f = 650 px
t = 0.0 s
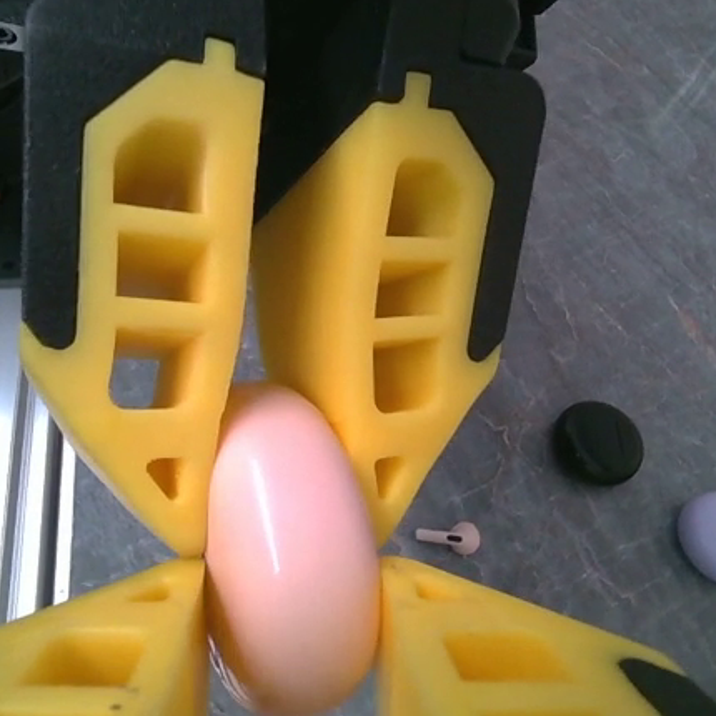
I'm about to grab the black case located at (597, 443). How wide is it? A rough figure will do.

5 cm

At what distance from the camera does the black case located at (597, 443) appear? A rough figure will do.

36 cm

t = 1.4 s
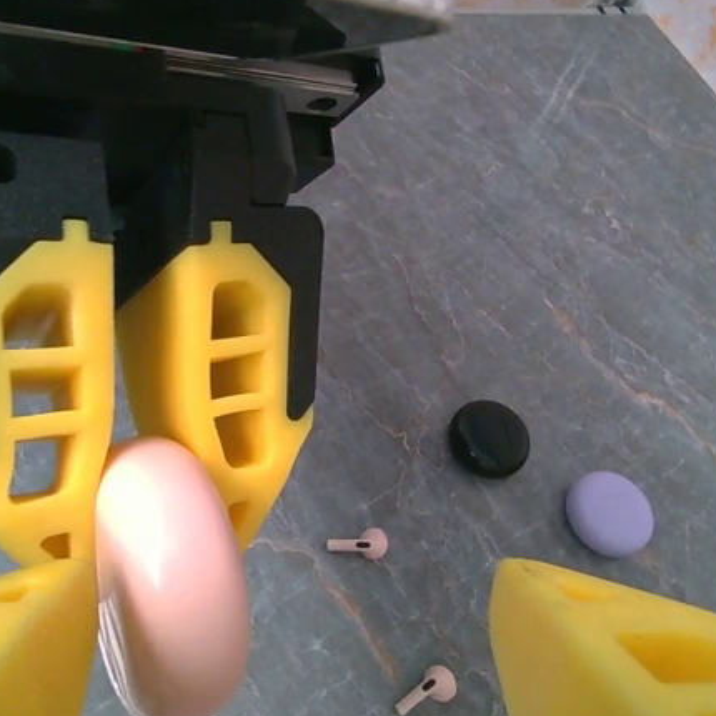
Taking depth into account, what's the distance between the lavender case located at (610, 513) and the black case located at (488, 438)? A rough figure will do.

8 cm

